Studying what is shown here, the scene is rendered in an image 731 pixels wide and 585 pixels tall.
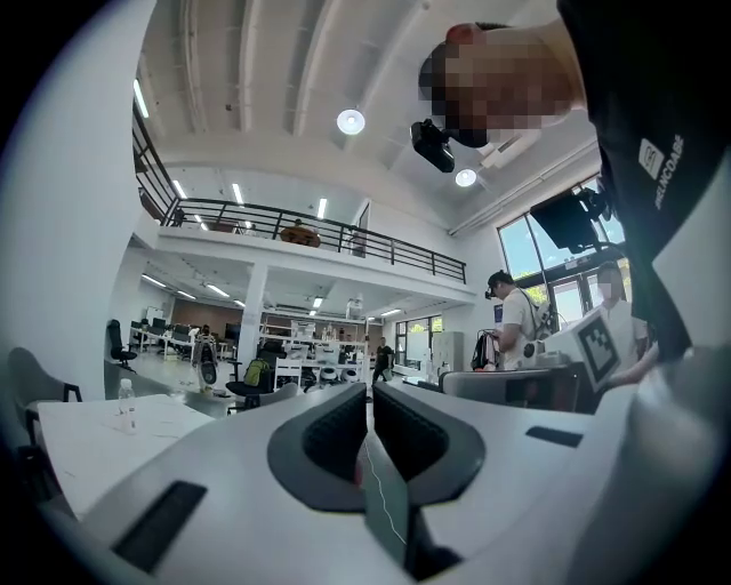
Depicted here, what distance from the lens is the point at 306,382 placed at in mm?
2584

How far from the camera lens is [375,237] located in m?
3.724

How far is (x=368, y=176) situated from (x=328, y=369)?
177.44 inches

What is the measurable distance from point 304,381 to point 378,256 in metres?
2.822

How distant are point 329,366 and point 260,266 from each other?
6.700 ft

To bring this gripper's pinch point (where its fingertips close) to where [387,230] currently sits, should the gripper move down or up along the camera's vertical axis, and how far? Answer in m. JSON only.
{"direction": "up", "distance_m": 1.579}

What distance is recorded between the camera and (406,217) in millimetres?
4155

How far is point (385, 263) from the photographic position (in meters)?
3.355

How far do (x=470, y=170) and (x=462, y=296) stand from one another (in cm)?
285.7

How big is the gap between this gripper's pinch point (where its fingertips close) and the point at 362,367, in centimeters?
332.3

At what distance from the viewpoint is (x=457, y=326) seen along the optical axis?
4410mm

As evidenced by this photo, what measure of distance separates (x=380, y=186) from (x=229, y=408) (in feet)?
17.354

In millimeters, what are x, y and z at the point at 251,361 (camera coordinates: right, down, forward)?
(-1575, 929, 2031)

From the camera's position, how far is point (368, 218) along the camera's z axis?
3.791 meters

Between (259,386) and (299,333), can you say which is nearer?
(259,386)

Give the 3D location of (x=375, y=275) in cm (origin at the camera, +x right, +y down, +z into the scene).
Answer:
(19.1, -36.7, 328.4)

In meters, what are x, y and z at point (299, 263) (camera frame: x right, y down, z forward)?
(-1.142, -0.550, 2.843)

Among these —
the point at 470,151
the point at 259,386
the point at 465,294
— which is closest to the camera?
the point at 259,386

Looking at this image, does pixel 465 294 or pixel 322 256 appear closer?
pixel 322 256

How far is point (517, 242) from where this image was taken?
9.676 feet

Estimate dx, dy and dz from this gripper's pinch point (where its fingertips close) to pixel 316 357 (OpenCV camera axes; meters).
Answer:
(-0.824, 0.999, 2.621)

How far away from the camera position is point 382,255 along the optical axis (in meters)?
3.687

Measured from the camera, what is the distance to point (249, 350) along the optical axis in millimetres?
2221

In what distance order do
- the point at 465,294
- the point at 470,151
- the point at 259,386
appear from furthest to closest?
the point at 465,294 → the point at 470,151 → the point at 259,386

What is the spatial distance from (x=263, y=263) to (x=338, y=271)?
1.326 m

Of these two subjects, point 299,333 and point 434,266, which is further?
point 434,266

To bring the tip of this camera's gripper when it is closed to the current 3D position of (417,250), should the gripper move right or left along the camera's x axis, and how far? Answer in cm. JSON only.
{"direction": "right", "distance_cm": 125.4}
